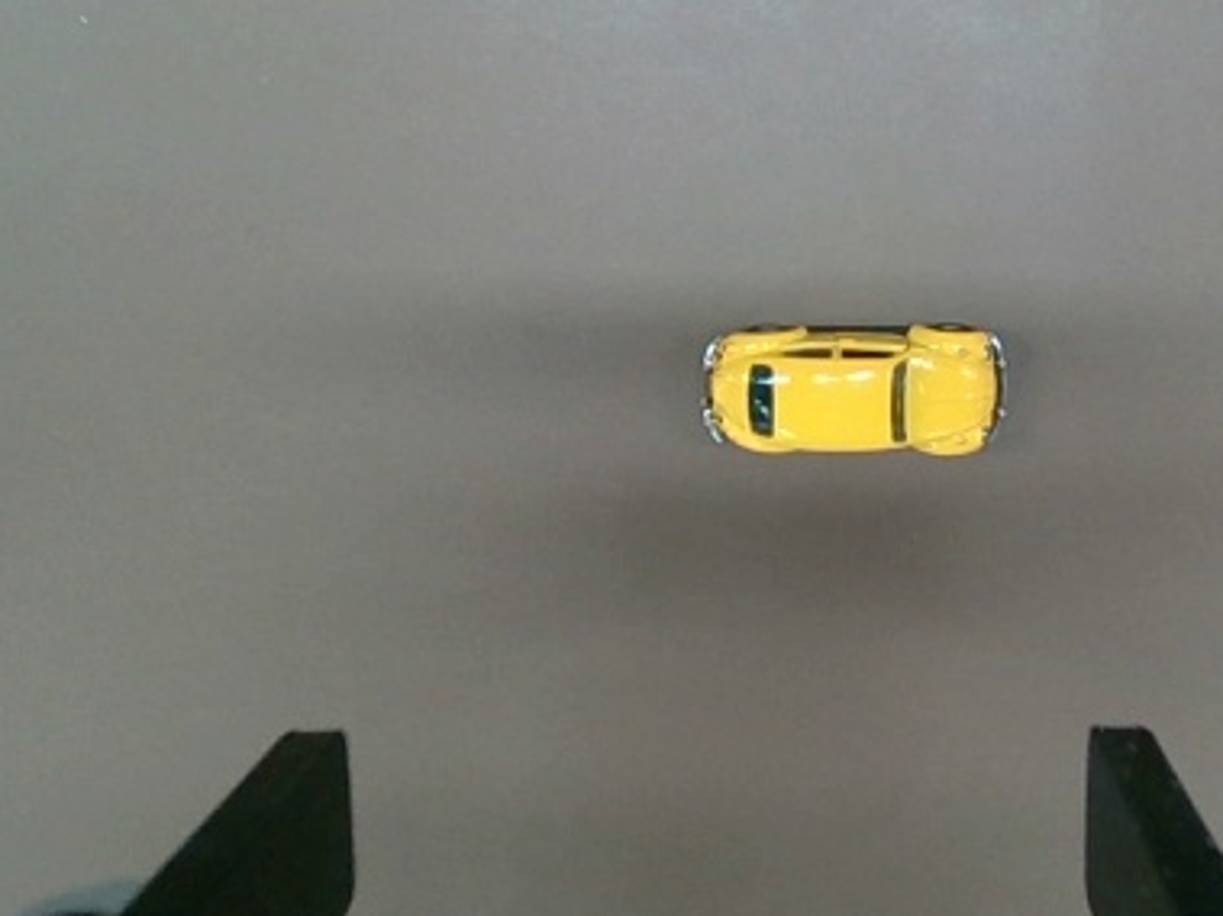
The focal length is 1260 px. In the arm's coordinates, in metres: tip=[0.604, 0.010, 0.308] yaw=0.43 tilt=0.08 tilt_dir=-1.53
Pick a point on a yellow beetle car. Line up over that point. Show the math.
Yellow beetle car: pixel (785, 388)
Spot straight below the gripper: (795, 332)
Offset right in the image: about -0.003 m
Offset up in the image: about -0.017 m
Image right, in the arm's axes = (cos(yaw), sin(yaw)) = (cos(0.43), sin(0.43)) = (0.909, 0.417)
Image up, in the arm's axes = (-sin(yaw), cos(yaw)) = (-0.417, 0.909)
Move = offset right * image right + offset up * image up = -0.003 * (0.909, 0.417) + (-0.017) * (-0.417, 0.909) = (0.004, -0.017) m
Target = tip + move = (0.604, 0.010) + (0.004, -0.017) = (0.608, -0.007) m
Distance to move = sqrt(0.004^2 + (-0.017)^2) = 0.017 m
Lined up before moving (within 0.02 m)? 0.017 < 0.02, so yes
